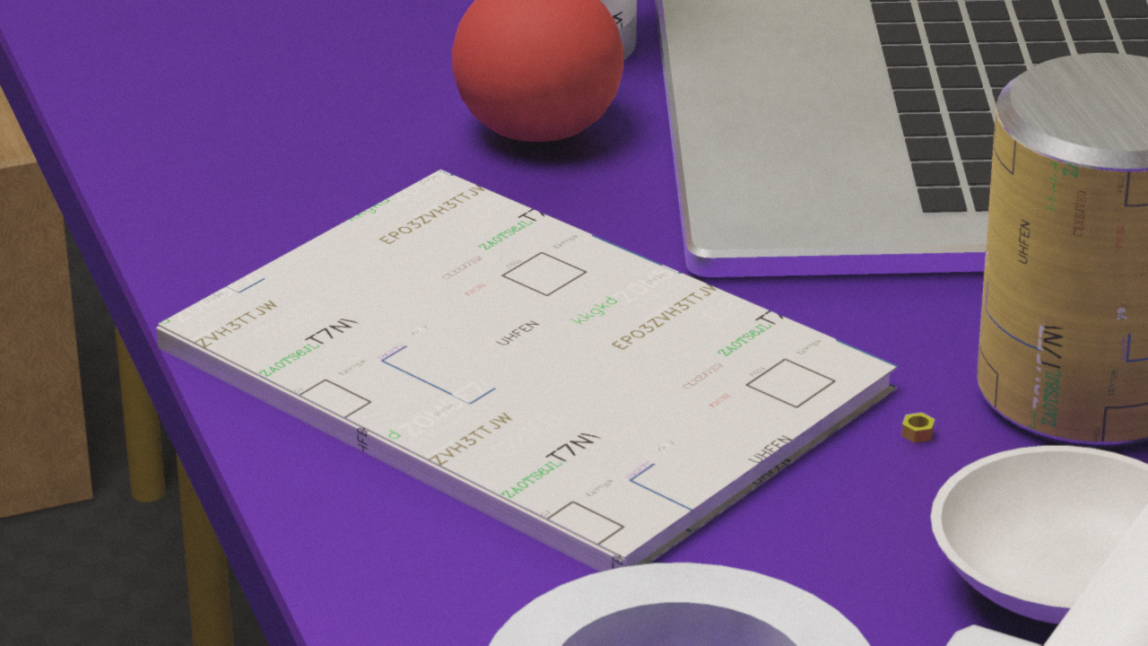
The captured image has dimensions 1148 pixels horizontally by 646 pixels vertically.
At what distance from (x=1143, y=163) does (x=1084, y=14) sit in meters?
0.308

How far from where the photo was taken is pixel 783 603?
92.2 cm

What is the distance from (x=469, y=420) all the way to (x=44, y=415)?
5.077 ft

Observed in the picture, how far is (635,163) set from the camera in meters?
1.196

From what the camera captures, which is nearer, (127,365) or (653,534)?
(653,534)

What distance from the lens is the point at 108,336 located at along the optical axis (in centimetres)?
280.2

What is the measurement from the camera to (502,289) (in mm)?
1101

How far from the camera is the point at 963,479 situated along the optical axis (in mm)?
981

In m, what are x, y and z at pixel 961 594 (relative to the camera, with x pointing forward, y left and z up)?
(0.966, -0.118, -0.083)

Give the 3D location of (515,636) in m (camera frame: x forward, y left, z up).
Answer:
(0.910, 0.017, -0.090)

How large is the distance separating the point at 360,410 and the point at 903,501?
17.9 cm

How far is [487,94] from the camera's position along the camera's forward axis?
3.878ft

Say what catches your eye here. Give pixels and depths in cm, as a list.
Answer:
- bowl (1038,523): 98.8 cm
- nut (917,427): 103.4 cm

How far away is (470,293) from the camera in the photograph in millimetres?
1099

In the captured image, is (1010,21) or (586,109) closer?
(586,109)

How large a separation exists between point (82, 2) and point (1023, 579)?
0.533m

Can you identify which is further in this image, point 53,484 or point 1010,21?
point 53,484

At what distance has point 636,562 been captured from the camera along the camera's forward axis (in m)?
0.978
